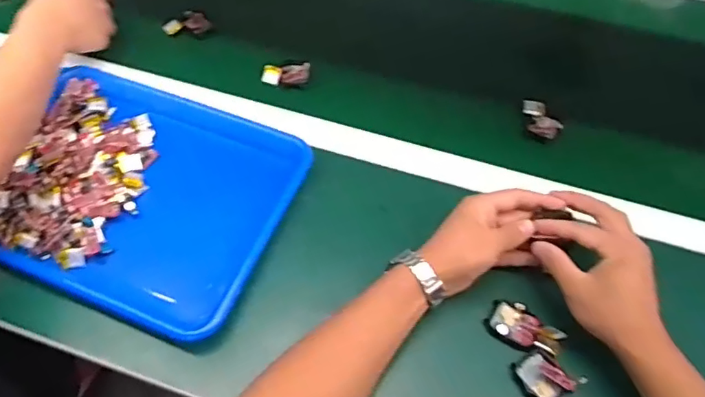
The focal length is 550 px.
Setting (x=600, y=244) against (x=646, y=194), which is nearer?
(x=600, y=244)

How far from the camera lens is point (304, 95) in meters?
0.632

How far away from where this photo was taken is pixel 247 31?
0.823m

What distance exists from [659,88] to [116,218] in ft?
2.875

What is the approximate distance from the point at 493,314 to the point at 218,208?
0.298m

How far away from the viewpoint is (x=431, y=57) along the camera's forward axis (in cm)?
73.6

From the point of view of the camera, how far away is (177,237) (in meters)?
0.561

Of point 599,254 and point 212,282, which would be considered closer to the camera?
point 599,254

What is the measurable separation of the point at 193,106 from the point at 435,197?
290mm

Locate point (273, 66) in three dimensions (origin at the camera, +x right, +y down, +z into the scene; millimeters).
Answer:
(-97, -162, 674)

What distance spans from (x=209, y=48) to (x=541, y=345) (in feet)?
1.712

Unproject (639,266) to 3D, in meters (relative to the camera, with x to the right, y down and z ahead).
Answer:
(0.230, 0.055, 0.447)

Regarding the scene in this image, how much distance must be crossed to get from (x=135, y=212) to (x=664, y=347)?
49.9cm

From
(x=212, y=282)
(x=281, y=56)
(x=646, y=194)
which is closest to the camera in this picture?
(x=212, y=282)

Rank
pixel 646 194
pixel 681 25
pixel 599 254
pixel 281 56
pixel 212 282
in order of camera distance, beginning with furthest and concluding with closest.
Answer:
pixel 681 25
pixel 281 56
pixel 646 194
pixel 212 282
pixel 599 254

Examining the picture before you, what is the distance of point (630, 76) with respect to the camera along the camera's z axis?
37.60 inches

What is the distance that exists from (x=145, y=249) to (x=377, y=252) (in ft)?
0.778

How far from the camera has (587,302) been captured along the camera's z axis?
45.8cm

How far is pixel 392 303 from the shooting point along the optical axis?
0.470 metres

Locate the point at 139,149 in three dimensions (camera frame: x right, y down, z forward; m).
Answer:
(-0.236, -0.054, 0.600)

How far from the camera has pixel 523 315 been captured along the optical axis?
1.661 ft

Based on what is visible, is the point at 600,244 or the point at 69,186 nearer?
the point at 600,244

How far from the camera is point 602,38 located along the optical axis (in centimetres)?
93.6
